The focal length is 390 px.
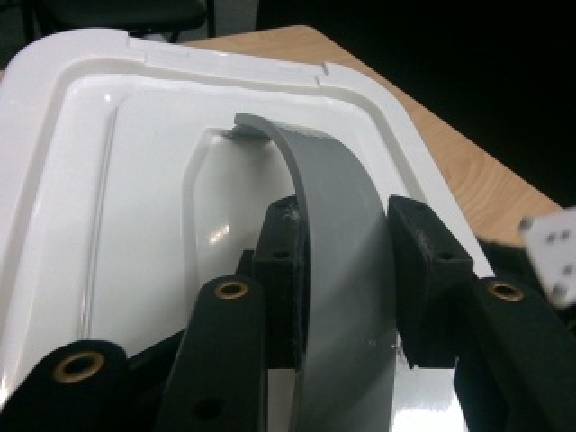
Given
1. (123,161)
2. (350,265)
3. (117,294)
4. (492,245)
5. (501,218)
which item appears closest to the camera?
(350,265)

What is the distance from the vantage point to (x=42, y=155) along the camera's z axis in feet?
0.414

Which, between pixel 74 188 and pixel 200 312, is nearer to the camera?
pixel 200 312

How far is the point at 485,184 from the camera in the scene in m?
0.460

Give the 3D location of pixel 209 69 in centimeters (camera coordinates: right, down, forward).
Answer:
(-3.6, -6.8, 18.4)

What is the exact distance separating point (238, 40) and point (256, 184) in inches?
18.46

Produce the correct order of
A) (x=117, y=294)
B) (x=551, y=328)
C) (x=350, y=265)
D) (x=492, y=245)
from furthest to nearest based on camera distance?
(x=492, y=245) > (x=117, y=294) > (x=350, y=265) > (x=551, y=328)

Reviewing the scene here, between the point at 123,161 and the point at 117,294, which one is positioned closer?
the point at 117,294

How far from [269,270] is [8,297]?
2.63 inches

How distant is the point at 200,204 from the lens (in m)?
0.142

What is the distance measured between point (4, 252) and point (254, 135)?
0.101 m

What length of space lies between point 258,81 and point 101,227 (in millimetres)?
104

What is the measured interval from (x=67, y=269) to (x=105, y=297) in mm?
13

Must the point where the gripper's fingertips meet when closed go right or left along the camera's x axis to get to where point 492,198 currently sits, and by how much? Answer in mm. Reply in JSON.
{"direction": "right", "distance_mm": 223}

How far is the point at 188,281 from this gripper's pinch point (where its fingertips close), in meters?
0.048

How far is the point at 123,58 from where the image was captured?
0.171 metres

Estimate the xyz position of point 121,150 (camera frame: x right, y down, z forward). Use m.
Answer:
(-0.061, -0.024, 0.147)

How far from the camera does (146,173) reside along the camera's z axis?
5.66 inches

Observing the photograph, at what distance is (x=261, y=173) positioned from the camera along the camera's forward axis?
16.2cm

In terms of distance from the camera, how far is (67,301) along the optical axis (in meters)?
0.103

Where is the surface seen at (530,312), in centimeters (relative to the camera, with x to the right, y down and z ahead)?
(4.0, 1.6, 6.3)

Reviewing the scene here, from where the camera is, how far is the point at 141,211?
0.131 metres

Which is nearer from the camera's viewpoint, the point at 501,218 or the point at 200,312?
the point at 200,312

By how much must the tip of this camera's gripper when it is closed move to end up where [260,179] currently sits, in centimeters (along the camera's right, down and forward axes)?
(-2.7, -2.3, 4.8)

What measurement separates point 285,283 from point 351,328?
1.8 centimetres

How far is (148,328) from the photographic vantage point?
106mm

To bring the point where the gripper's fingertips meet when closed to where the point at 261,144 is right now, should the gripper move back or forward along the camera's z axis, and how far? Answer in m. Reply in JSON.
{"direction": "forward", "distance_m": 0.057}
